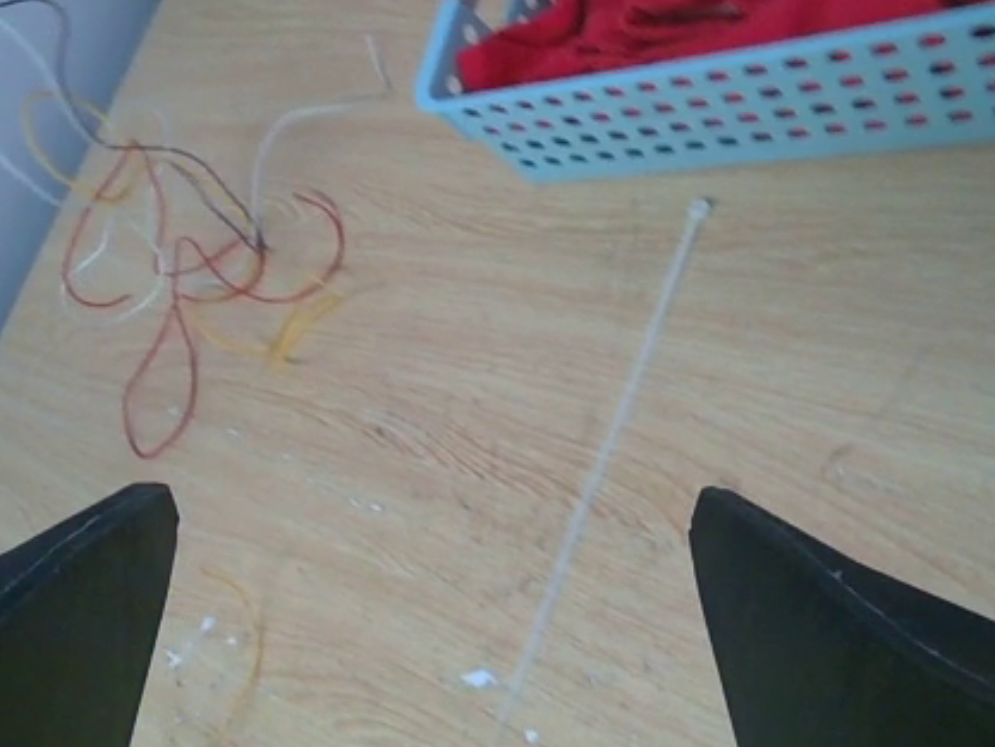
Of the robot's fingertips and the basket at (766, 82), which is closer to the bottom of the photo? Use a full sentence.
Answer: The robot's fingertips are nearer the bottom of the photo than the basket at (766, 82).
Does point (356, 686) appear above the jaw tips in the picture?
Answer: No.
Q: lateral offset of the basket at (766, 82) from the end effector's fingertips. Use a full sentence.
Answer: The lateral offset of the basket at (766, 82) from the gripper fingertips is 11.4 centimeters to the right.
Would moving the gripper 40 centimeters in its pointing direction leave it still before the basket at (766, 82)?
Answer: no
